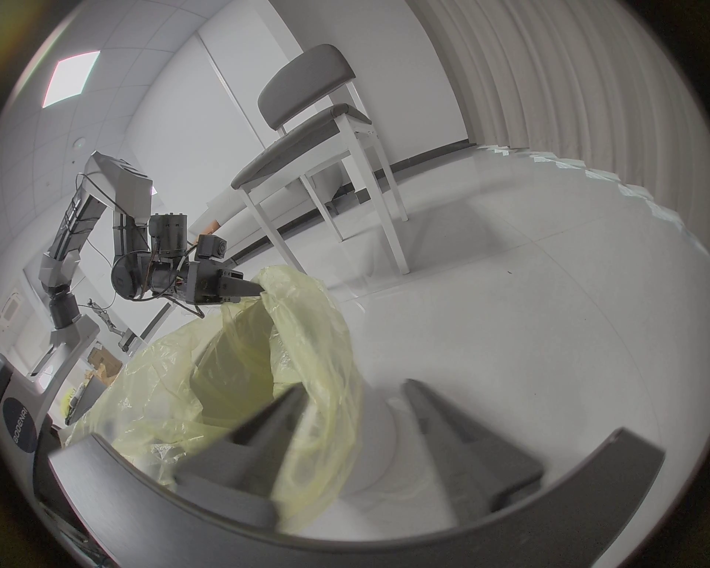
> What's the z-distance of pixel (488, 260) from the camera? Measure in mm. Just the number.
419
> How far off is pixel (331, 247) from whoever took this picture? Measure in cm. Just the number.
94.0
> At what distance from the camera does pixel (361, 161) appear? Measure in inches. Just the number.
14.4
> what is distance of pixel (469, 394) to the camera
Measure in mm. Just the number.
244
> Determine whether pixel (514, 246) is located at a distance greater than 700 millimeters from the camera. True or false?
False.
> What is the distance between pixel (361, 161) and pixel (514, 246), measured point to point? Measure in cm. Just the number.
43.8
